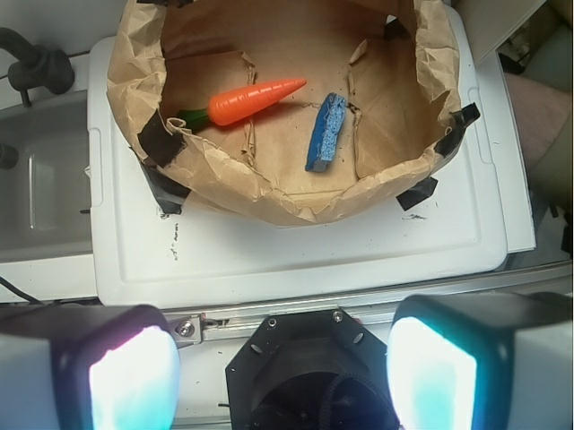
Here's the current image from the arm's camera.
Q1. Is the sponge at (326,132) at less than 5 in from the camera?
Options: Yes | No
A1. No

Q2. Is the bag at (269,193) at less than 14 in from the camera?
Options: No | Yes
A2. Yes

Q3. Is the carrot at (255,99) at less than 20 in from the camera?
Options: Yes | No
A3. Yes

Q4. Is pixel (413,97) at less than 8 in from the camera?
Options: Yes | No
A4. No

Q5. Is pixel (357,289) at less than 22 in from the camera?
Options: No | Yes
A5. Yes

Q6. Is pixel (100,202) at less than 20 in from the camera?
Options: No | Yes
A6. Yes

